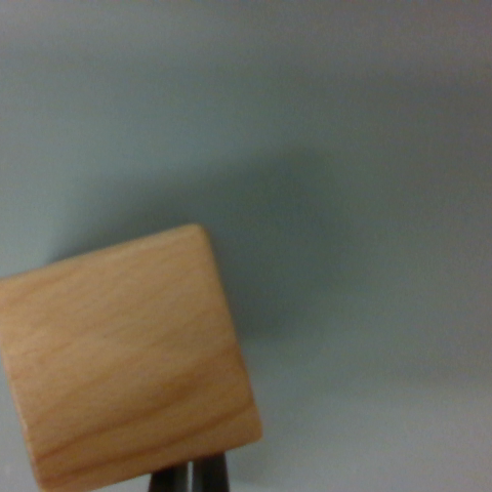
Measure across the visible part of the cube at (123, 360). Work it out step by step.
True size ≈ 4.3 cm
Opposite edges: (12, 393), (233, 329)
Apparent size = √((233 − 12)² + (393 − 329)²) = 230 px
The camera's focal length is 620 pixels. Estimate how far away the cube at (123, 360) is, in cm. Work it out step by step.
Distance from the camera = focal length × true size ÷ apparent size = 620 × 4.3 ÷ 230 = 11.6 cm
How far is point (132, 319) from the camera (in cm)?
11.6
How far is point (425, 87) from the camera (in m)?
0.16
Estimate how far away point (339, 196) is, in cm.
16.0
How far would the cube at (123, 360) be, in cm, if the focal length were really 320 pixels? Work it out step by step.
Distance from the camera = focal length × true size ÷ apparent size = 320 × 4.3 ÷ 230 = 6.0 cm
